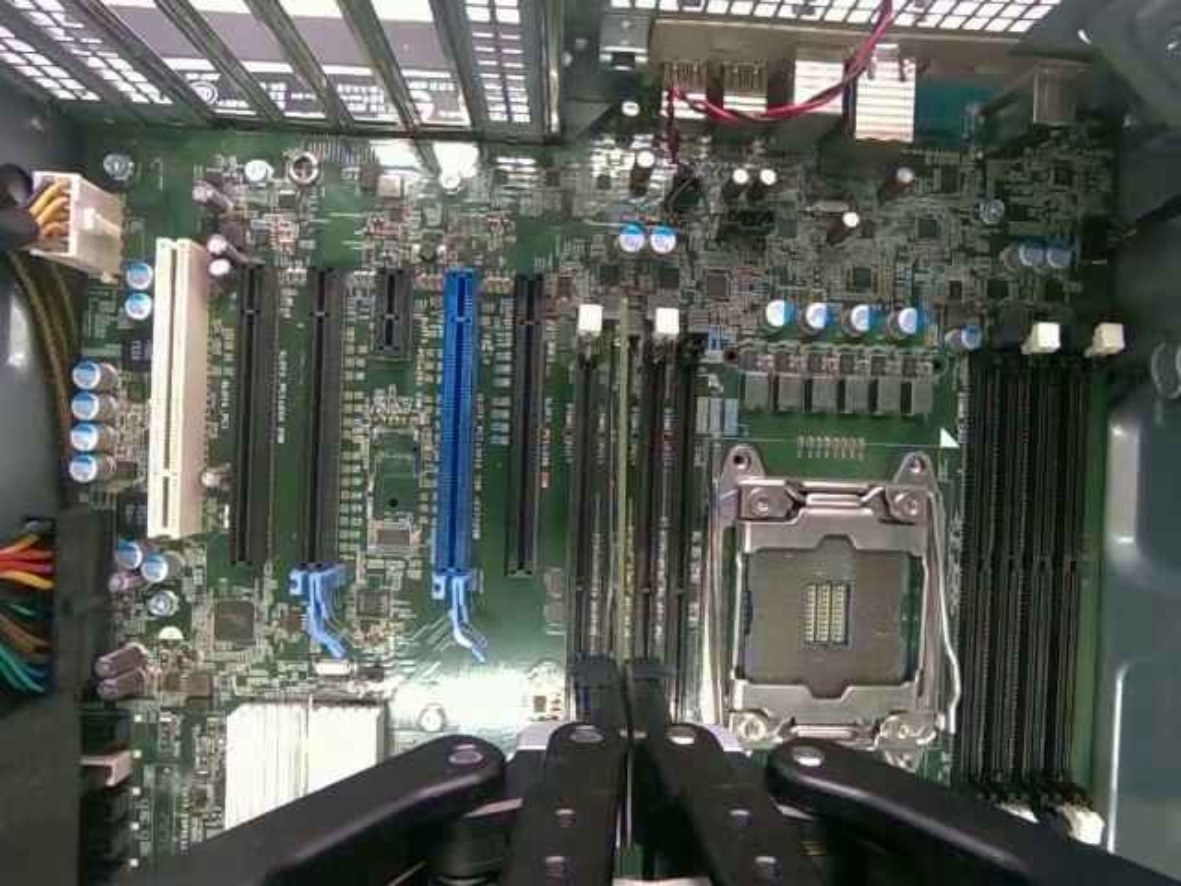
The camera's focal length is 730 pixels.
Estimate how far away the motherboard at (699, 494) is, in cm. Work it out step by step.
Physical size: about 31.9 cm
Endpoints: (85, 497), (1100, 493)
Apparent size = sqrt((1100 - 85)^2 + (497 - 493)^2) = 1015 px
Depth = focal length * physical size / apparent size = 730 * 31.9 / 1015 = 22.9 cm
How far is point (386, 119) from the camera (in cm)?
21.3
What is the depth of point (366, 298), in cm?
22.2
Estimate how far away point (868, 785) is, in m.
0.093
